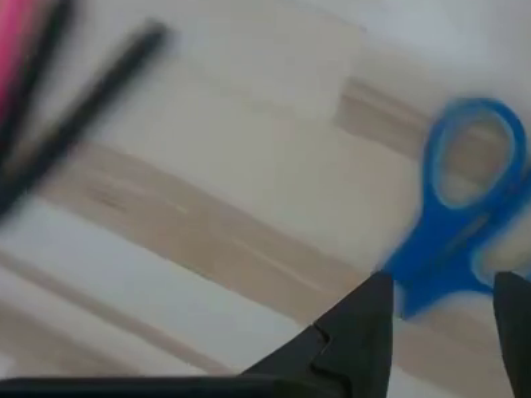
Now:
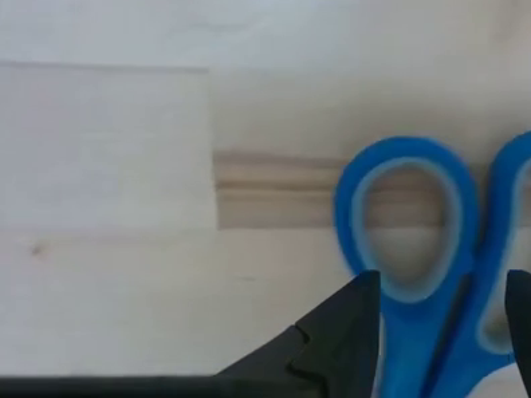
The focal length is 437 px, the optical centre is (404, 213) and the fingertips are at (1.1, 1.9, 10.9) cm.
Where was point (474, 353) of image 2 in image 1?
[463, 273]
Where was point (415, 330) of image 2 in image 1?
[436, 227]
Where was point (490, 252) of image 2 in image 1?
[507, 211]
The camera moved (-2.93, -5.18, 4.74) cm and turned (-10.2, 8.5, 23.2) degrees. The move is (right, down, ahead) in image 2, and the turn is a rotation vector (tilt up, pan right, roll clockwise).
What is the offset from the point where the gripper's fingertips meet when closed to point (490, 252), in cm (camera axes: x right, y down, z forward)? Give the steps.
In image 1: (507, 211)
Lens distortion: small
Corrected for the turn = (507, 211) rotated by (10.2, -8.5, -23.2) degrees = (419, 107)
Shift in y = 107 - 252 = -145 px
Pixels from centre = 107 - 213 = -106 px
Depth = (focal length × move down - pixels from centre × move ahead) / shift = (437 × (-5.18) - (-106) × 4.74) / (-145) = (-2263.66 - (-502.44)) / (-145) = -1761.22 / (-145) = 12.1 cm
Right of the camera = (x - centre x) × depth / focal length = (490 - 404) × 12.1 / 437 = 2.4 cm
Down from the camera = (y - centre y) × depth / focal length = (252 - 213) × 12.1 / 437 = 1.1 cm
From the fingertips = (right, down, depth) - fingertips = (2.4, 1.1, 12.1) - (1.1, 1.9, 10.9) = (1.3, -0.8, 1.2) cm
If I closed now, would that point be between the fingertips? maybe
